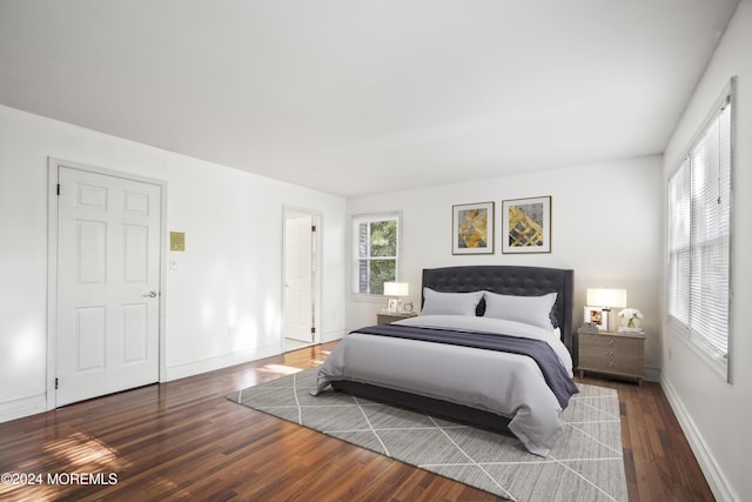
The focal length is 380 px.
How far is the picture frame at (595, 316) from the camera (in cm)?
439.1
